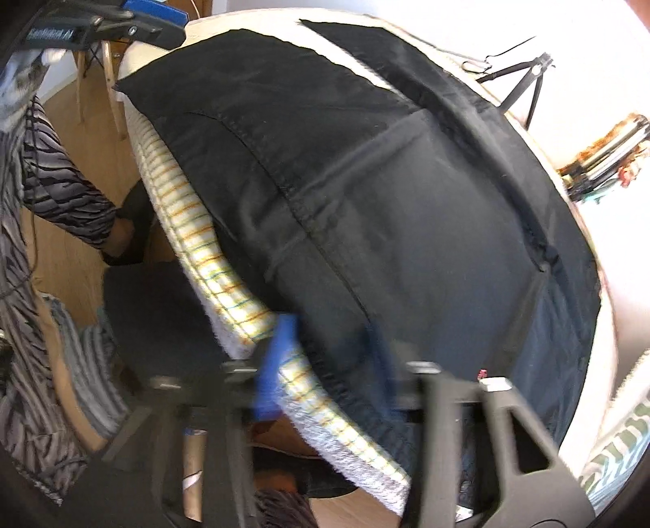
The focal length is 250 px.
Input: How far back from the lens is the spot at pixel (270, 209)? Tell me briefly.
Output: The spot at pixel (270, 209) sits about 14.2 cm away.
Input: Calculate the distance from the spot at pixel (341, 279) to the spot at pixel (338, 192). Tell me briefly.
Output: It comes to 5.7 cm.
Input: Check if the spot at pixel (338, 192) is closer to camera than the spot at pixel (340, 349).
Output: No
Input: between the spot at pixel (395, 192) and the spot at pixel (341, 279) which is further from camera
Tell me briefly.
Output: The spot at pixel (395, 192) is deeper.
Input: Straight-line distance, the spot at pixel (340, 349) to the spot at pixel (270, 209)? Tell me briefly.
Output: Roughly 8.7 cm in a straight line.
